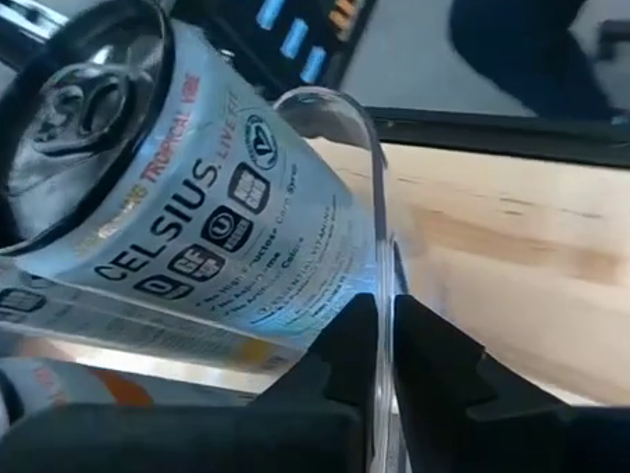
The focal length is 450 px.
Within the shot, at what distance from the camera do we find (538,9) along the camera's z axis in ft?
0.71

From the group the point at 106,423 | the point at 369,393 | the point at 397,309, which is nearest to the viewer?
the point at 106,423

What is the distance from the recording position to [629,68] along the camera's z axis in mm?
183

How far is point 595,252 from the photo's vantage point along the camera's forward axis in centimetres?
16.8

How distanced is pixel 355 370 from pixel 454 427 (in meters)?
0.02

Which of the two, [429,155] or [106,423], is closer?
[106,423]

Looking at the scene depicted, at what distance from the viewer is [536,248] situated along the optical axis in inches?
7.07

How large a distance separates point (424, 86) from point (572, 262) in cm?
11.8

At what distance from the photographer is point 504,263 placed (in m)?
0.18

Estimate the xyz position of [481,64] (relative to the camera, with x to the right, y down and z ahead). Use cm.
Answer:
(8.5, -8.7, 22.2)

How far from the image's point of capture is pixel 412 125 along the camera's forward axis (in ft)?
0.75

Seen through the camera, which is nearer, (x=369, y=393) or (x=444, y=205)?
(x=369, y=393)

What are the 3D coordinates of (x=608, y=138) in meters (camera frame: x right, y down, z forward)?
(0.122, -0.041, 0.177)

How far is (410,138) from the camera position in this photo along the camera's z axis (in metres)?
0.23

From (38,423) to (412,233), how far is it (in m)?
0.19

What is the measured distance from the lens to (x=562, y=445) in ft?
0.11

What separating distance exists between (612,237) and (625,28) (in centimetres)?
9.9

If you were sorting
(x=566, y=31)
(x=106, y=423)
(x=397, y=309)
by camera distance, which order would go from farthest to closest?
(x=566, y=31) > (x=397, y=309) > (x=106, y=423)

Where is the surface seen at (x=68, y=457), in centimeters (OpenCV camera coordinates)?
(-2.0, 1.8, 3.7)

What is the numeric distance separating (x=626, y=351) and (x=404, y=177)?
0.393ft

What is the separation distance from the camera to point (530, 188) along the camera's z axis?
0.621 ft

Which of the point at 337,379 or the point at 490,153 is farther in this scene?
the point at 490,153
